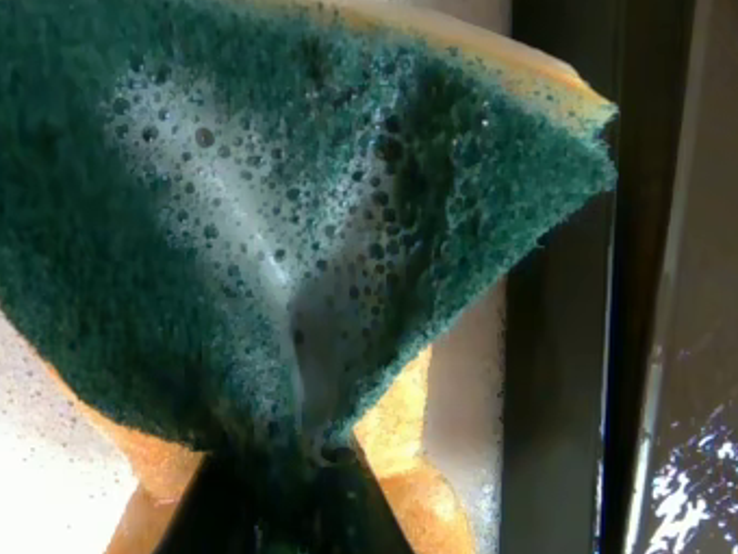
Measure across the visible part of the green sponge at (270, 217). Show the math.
Real size ≈ 5.2 cm
Opposite edges: (230, 446), (308, 1)
Size in the image = sqrt((308 - 230)^2 + (446 - 1)^2) = 452 px
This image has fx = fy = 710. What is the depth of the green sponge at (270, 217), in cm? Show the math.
Depth = focal length * real size / size in the image = 710 * 5.2 / 452 = 8.2 cm
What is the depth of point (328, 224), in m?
0.08
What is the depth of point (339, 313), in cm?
8.2
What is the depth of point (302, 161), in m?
0.08
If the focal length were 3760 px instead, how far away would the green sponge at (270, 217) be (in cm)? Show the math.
Depth = focal length * real size / size in the image = 3760 * 5.2 / 452 = 43.3 cm
